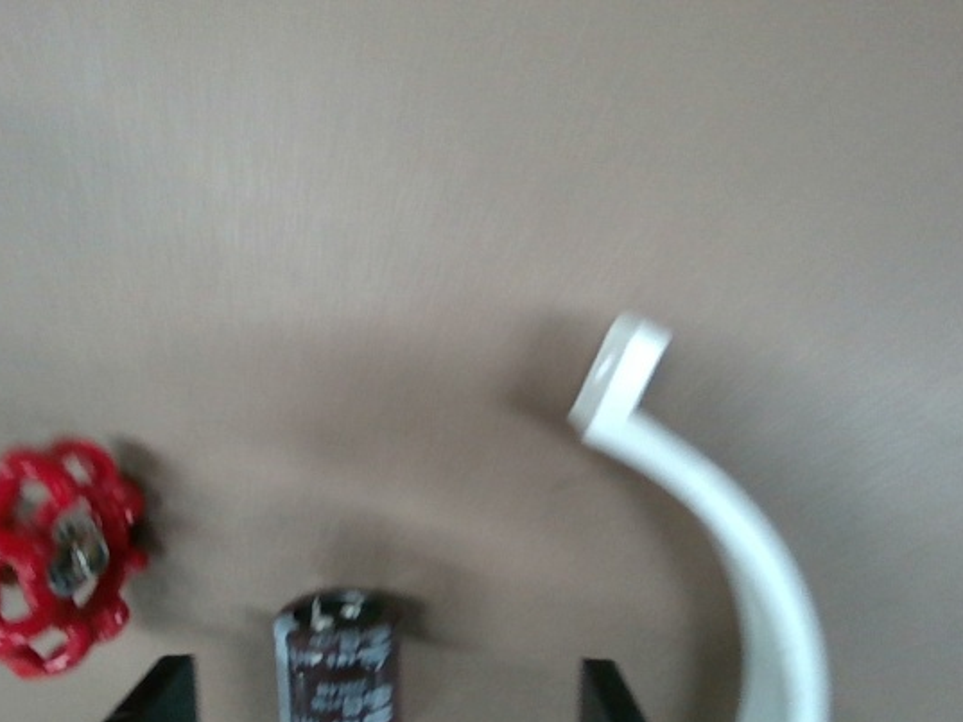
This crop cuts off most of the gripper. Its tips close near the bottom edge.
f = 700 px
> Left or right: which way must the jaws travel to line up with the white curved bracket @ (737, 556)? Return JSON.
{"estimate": "right"}
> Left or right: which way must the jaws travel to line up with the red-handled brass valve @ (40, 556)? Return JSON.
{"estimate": "left"}
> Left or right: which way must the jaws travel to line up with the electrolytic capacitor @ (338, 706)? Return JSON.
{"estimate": "left"}
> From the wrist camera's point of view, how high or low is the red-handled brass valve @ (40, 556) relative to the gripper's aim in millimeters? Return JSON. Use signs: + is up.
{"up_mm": 41}
